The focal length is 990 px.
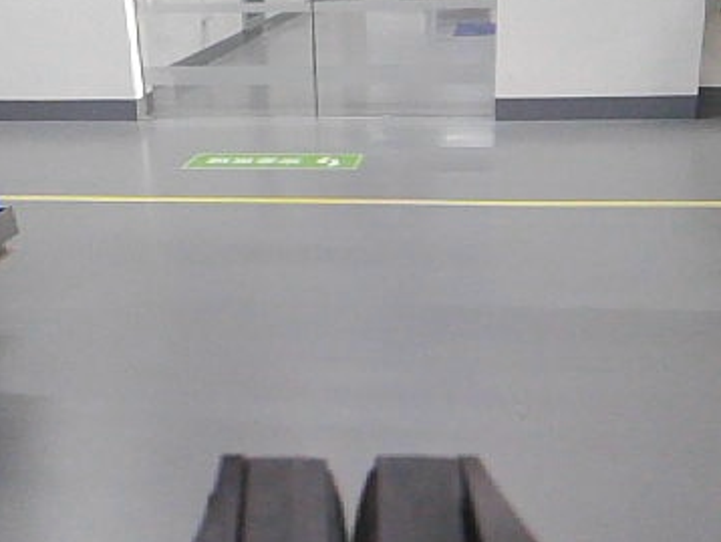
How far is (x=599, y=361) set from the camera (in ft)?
7.427

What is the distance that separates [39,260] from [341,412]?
1411 mm

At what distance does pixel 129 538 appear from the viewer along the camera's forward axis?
5.510 ft

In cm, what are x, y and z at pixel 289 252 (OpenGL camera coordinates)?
(-21.7, 5.4, -304.0)

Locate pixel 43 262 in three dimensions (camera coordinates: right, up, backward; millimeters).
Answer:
(-969, 23, -3043)

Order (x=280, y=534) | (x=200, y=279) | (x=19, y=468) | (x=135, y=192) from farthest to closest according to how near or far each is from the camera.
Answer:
(x=135, y=192), (x=200, y=279), (x=19, y=468), (x=280, y=534)

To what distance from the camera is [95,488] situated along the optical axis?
6.005 ft

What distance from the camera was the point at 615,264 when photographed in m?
2.845

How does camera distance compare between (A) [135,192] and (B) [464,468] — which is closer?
(B) [464,468]

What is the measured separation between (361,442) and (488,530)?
6.165ft

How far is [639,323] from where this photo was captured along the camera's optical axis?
2460 millimetres

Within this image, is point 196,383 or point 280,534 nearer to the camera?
point 280,534

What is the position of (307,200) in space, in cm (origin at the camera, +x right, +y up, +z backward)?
(-19.1, 25.5, -360.4)

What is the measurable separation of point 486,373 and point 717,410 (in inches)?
19.01

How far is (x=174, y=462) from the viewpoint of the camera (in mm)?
1904

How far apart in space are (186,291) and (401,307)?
62.3 centimetres

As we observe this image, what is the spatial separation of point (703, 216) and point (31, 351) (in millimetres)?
2109

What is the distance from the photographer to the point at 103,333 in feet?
8.234

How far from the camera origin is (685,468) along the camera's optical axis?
6.003 ft

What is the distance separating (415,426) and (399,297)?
0.709 meters

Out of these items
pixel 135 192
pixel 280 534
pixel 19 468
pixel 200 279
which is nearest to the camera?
pixel 280 534

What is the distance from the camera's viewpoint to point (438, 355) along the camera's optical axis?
7.600ft
